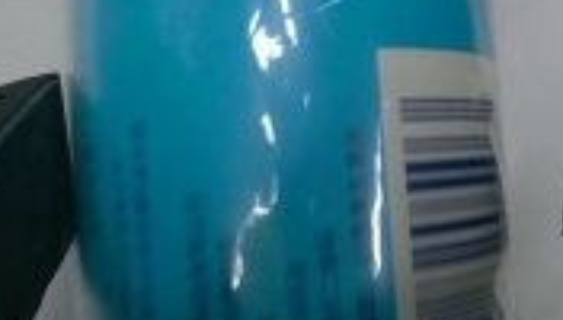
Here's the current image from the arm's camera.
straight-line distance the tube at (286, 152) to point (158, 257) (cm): 2
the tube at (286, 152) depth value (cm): 8
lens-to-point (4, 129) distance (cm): 8
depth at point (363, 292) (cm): 7
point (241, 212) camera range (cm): 8
